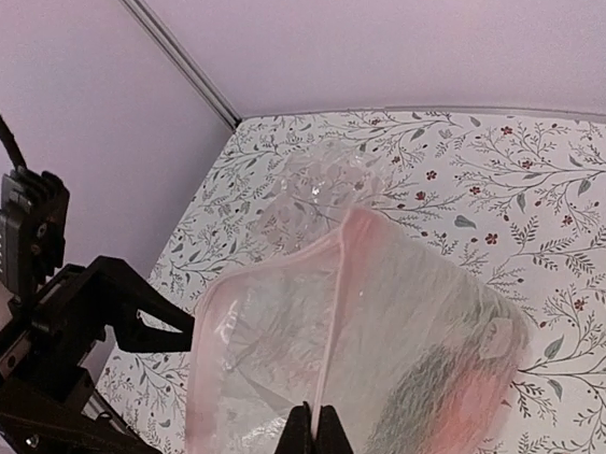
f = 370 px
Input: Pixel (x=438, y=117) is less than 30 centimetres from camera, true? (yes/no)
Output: No
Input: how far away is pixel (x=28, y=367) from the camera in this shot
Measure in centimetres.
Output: Around 14.7 centimetres
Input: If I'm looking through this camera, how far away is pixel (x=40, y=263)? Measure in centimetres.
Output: Around 14.3 centimetres
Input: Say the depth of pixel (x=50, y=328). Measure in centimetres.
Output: Around 15.3 centimetres
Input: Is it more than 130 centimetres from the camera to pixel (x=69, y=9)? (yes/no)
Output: No
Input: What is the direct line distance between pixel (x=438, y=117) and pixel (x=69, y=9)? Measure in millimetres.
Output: Around 729 millimetres
